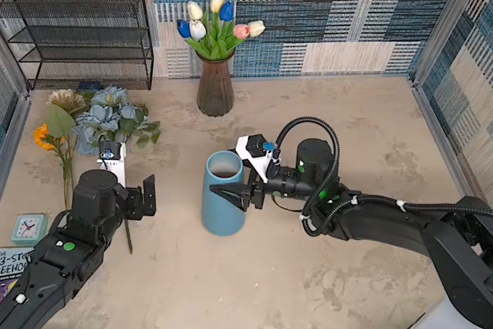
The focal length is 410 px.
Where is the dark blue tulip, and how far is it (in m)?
(226, 11), 0.949 m
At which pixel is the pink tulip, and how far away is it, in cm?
(241, 31), 92.4 cm
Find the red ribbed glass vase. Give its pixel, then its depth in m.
(216, 81), 1.060 m
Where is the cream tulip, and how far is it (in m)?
(194, 11), 0.970 m
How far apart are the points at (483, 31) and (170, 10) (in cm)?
77.9
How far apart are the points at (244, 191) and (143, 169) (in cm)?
39.3
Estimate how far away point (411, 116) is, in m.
1.157
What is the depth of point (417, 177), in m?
1.032
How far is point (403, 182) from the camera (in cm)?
102.5
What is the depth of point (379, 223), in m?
0.601
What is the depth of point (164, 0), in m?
1.072
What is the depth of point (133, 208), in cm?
73.6
